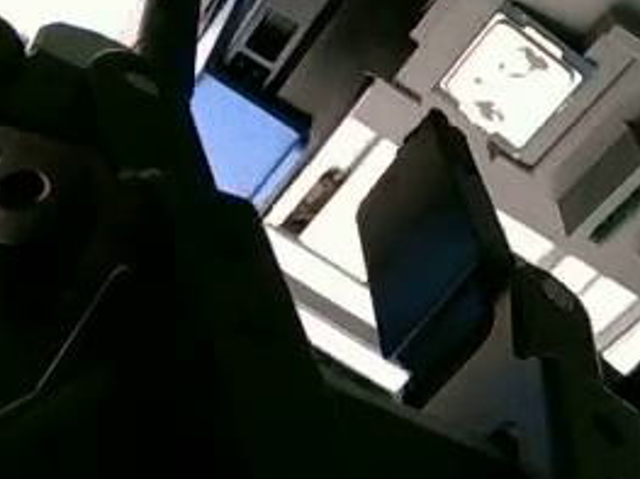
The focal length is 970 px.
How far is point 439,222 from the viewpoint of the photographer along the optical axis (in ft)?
0.467

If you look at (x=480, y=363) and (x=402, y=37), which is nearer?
(x=480, y=363)

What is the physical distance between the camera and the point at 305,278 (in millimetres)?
372

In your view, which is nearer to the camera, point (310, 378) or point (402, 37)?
point (310, 378)

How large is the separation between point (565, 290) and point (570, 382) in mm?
32

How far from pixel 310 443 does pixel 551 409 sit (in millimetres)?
33

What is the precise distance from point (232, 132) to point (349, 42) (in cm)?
2.4

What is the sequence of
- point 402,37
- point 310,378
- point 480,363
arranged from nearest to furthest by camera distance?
point 310,378 < point 480,363 < point 402,37

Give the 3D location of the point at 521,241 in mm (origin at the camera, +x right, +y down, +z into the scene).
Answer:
(71, 0, 354)

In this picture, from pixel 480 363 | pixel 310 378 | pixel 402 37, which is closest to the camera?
pixel 310 378

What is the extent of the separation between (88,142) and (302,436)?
1.84 inches

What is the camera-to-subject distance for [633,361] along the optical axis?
1.252ft

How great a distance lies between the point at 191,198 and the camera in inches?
3.76

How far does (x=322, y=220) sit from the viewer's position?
0.357 meters

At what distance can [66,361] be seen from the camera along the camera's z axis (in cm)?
9.7

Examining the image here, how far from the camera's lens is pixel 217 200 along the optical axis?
0.321ft

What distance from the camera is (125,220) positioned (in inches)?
3.85

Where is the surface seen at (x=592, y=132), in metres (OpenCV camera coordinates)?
(0.087, -0.035, 0.318)

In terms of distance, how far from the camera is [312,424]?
0.077 metres

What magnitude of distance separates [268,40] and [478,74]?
0.535 ft

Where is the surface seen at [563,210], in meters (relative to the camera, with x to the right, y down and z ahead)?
(0.079, -0.010, 0.327)

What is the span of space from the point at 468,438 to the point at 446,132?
6.9cm
